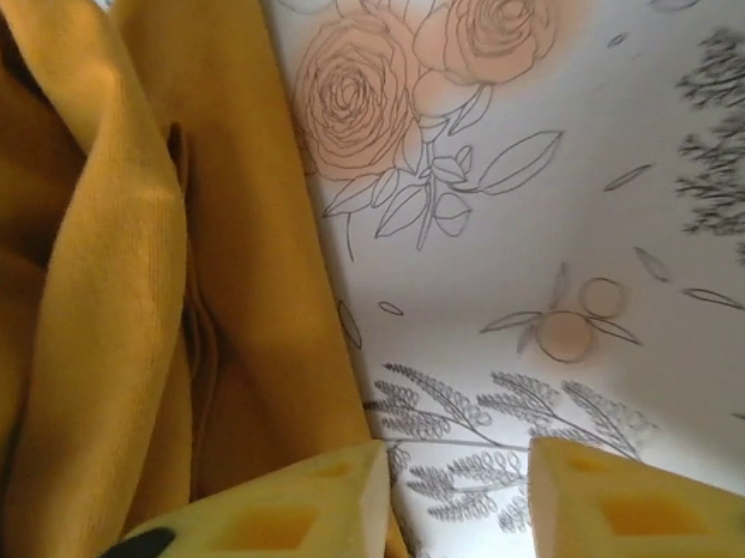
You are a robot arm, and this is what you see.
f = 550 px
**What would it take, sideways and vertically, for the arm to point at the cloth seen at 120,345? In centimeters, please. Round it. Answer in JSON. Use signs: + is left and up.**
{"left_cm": 7, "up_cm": 0}

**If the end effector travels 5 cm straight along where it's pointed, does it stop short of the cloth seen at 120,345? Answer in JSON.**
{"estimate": false}

